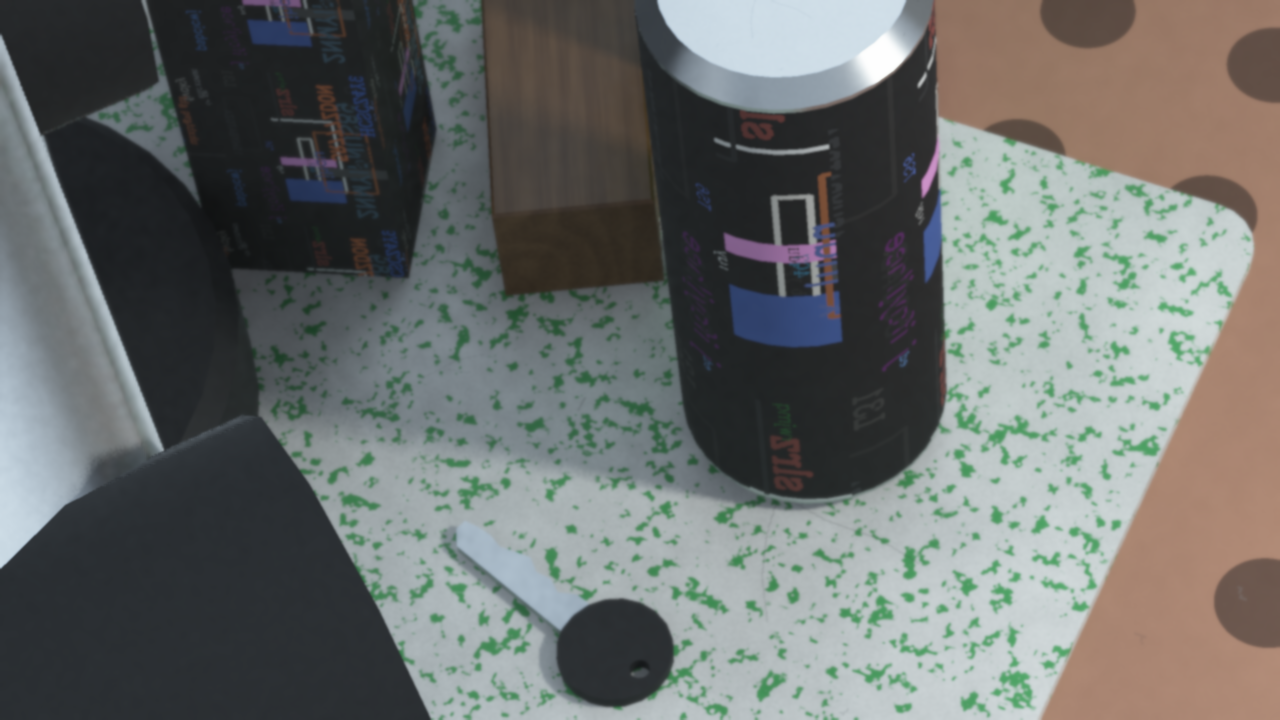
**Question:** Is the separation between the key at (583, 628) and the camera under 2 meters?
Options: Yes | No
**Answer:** Yes

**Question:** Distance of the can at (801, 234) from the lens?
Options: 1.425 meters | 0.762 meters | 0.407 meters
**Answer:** 0.762 meters

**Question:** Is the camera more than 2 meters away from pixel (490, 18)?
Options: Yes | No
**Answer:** No

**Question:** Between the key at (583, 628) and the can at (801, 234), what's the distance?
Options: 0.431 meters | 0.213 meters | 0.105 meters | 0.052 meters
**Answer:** 0.105 meters

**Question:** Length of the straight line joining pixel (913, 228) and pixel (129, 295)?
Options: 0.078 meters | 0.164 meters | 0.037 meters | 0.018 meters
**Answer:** 0.164 meters

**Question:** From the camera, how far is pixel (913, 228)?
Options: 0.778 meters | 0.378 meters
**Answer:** 0.778 meters

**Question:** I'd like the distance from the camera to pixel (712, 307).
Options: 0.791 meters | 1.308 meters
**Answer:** 0.791 meters

